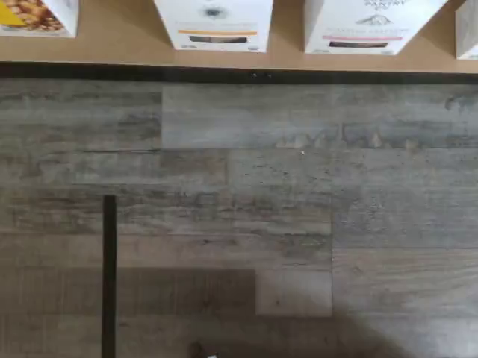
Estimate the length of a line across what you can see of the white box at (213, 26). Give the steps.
Actual span ≈ 11.9 cm
Endpoints: (165, 26), (269, 26)
Span in the image = 269 - 165 = 104 px
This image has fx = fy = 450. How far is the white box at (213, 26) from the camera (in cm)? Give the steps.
Depth = focal length · actual span / span in the image = 450 · 11.9 / 104 = 51.5 cm
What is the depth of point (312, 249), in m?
0.641
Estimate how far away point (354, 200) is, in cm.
64.5
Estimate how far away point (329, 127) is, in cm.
65.5
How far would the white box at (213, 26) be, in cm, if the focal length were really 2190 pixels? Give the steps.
Depth = focal length · actual span / span in the image = 2190 · 11.9 / 104 = 250.6 cm
